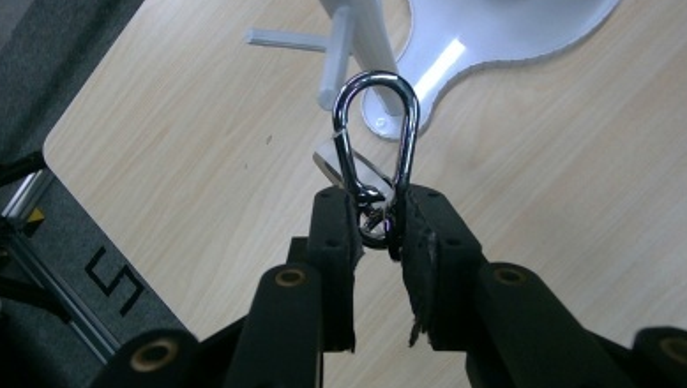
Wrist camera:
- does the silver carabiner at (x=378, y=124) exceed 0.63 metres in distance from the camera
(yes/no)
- No.
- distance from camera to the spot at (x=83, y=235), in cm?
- Close to 123.6 centimetres.
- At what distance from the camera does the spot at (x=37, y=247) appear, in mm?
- About 1286 millimetres.
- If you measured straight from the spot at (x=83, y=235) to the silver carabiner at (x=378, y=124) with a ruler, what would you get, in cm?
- Somewhere around 127.9 centimetres.
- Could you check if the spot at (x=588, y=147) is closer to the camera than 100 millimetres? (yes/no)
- No.
